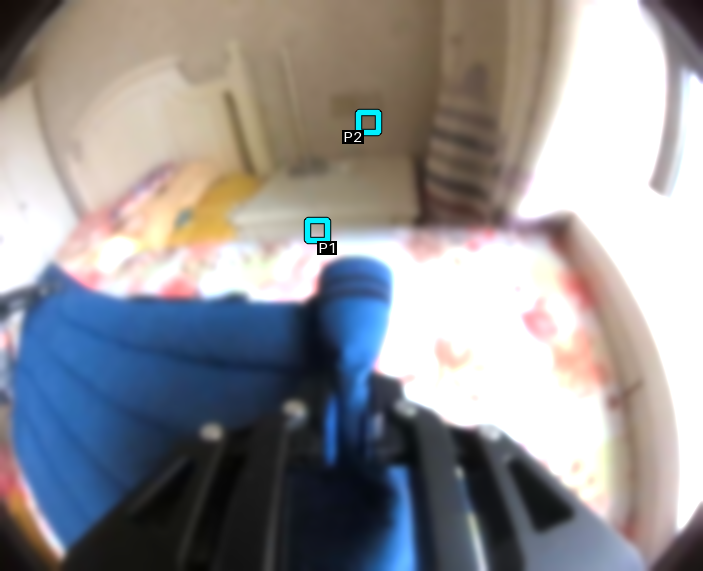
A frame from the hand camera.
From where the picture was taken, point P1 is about 28.0 inches away.
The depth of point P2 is 32.1 inches.
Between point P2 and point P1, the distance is 18.1 inches.
